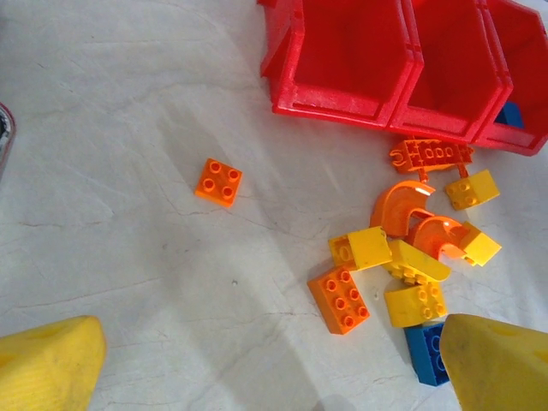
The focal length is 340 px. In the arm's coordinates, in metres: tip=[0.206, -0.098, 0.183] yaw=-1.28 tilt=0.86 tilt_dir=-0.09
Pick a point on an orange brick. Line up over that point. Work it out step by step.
Orange brick: at (337, 297)
Where the gripper would land: (177, 326)
Error right in the image ≈ 0.122 m
Error up in the image ≈ 0.021 m
Image right, in the arm's axes = (cos(yaw), sin(yaw)) = (cos(-1.28), sin(-1.28)) = (0.287, -0.958)
Image up, in the arm's axes = (-sin(yaw), cos(yaw)) = (0.958, 0.287)
Move = error right × image right + error up × image up = 0.122 × (0.287, -0.958) + 0.021 × (0.958, 0.287) = (0.055, -0.111) m
Target = tip + move = (0.206, -0.098) + (0.055, -0.111) = (0.261, -0.209) m
Distance to move = √(0.055² + (-0.111)²) = 0.124 m
Lined up already (within 0.02 m)? 0.124 ≥ 0.02, so no
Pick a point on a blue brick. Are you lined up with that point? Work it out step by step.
Blue brick: at (423, 338)
Where the gripper would land: (177, 326)
Error right in the image ≈ 0.207 m
Error up in the image ≈ -0.013 m
Image right, in the arm's axes = (cos(yaw), sin(yaw)) = (cos(-1.28), sin(-1.28)) = (0.287, -0.958)
Image up, in the arm's axes = (-sin(yaw), cos(yaw)) = (0.958, 0.287)
Move = error right × image right + error up × image up = 0.207 × (0.287, -0.958) + (-0.013) × (0.958, 0.287) = (0.047, -0.202) m
Target = tip + move = (0.206, -0.098) + (0.047, -0.202) = (0.253, -0.300) m
Distance to move = √(0.047² + (-0.202)²) = 0.207 m
Lined up (within 0.02 m)? 0.207 ≥ 0.02, so no
